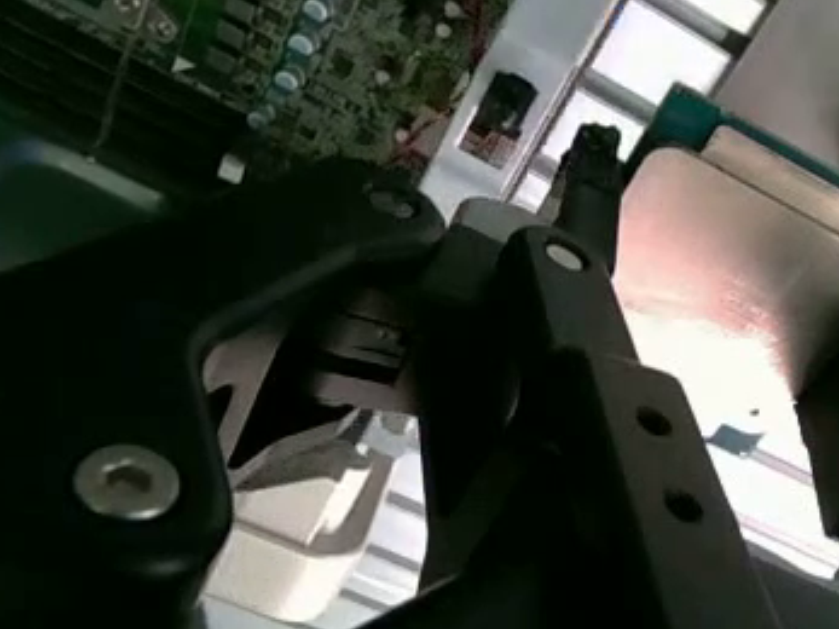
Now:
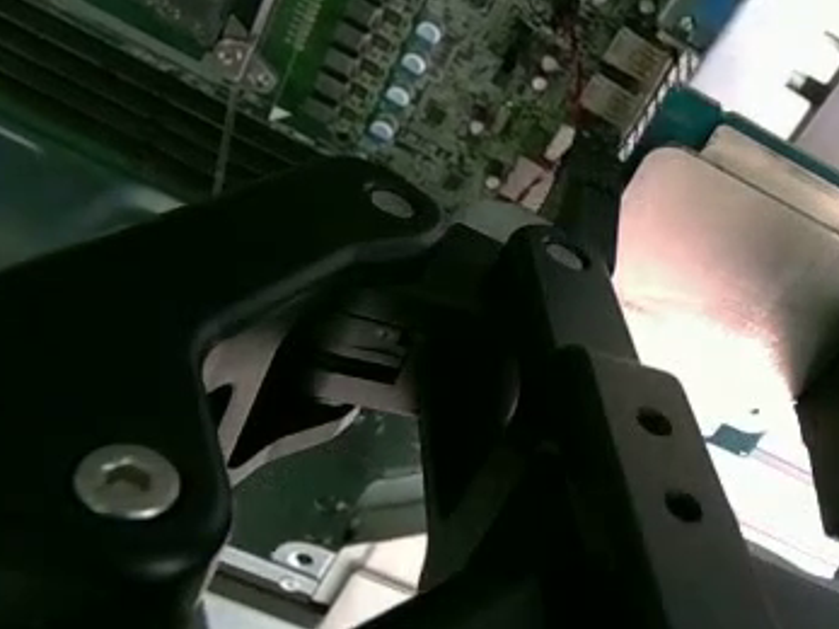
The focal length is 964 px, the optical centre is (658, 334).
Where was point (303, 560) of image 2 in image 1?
hidden
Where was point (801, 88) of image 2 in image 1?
[723, 40]
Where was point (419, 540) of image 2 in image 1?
[292, 489]
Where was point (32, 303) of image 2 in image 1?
on the gripper
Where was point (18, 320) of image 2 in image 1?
on the gripper
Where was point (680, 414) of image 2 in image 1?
on the gripper
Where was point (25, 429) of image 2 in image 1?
on the gripper
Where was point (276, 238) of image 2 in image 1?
on the gripper
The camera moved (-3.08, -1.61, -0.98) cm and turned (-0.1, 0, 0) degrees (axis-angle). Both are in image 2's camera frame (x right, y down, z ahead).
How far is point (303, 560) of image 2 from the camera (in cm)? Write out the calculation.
Same point in image 1: hidden, so can't triangulate
Depth by eye ≈ 26.5 cm
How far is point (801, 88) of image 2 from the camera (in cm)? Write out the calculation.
Same point in image 1: (723, 40)
Lens distortion: small
With the camera's turn undone = (723, 40) rotated by (0.1, 0, 0) degrees = (723, 38)
Parallax in x = 723 − 801 = -78 px
Pixels from centre = 723 − 658 = 65 px
Depth = (focal length × move right − pixels from centre × move ahead) / parallax = (964 × (-3.08) − 65 × (-0.98)) / (-78) = (-2969.12 − (-63.7)) / (-78) = -2905.42 / (-78) = 37.2 cm
